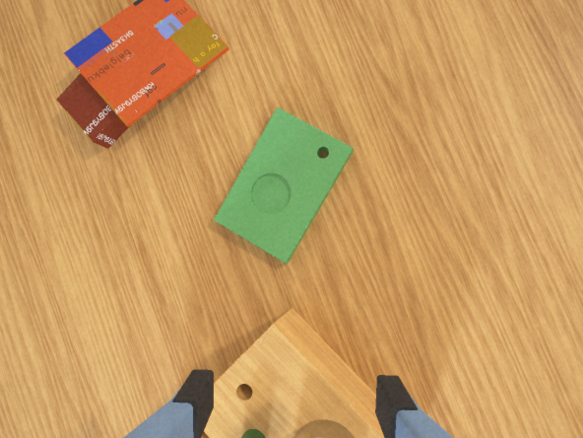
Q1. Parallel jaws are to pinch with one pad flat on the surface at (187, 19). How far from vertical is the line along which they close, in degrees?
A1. ~14°.

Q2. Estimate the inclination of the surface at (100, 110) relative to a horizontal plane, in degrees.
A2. ~0°.

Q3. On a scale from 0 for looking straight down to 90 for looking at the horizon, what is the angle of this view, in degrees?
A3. ~10°.

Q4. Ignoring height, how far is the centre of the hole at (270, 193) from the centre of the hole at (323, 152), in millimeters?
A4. ~49 mm.

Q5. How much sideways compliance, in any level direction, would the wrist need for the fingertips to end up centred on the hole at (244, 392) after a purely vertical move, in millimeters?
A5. ~47 mm.

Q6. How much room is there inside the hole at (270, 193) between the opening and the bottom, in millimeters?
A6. ~3 mm.

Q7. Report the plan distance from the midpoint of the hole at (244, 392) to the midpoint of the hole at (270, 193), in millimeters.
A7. ~129 mm.

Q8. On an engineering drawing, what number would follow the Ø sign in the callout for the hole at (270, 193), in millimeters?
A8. ~31 mm.

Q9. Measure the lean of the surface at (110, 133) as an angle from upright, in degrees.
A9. ~0°.

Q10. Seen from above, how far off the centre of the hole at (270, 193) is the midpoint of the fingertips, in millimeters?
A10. ~111 mm.

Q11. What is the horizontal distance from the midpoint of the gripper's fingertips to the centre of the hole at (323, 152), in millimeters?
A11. ~133 mm.

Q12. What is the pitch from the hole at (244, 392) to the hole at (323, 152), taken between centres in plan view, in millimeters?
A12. ~163 mm.

